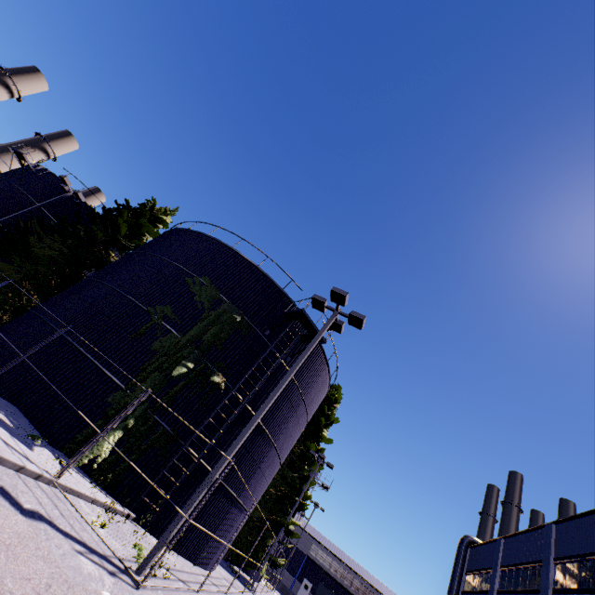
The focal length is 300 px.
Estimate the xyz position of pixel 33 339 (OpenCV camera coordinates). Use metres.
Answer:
(-11.84, 1.90, 13.36)

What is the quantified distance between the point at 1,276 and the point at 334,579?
60.6 m

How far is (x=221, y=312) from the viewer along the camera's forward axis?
617 inches

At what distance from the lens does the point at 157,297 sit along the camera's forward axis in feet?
50.3

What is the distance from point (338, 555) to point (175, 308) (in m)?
59.3

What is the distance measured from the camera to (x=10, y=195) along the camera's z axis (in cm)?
2475

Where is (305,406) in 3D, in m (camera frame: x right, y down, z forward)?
(0.50, 6.97, 18.98)

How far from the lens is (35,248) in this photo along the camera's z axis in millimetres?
19438

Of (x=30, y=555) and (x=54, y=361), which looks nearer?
(x=30, y=555)

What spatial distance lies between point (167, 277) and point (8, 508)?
11943 millimetres

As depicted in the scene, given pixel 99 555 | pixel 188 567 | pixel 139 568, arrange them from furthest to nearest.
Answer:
pixel 188 567 → pixel 139 568 → pixel 99 555

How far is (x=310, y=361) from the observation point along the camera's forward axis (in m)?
18.7

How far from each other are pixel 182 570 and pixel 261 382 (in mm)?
7592

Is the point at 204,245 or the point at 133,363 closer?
the point at 133,363

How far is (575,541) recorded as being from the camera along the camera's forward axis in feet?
63.1

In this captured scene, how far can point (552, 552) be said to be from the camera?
67.8 feet

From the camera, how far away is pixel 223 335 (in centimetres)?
1520

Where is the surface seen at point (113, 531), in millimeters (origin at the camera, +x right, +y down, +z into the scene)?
(-5323, 6779, 8625)

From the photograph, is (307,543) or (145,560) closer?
(145,560)

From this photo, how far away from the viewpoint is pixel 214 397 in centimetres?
1418

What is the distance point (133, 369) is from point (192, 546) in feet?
27.0

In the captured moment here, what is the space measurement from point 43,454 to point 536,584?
31.6 m

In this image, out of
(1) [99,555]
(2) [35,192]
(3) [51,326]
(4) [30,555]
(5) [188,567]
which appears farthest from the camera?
(2) [35,192]
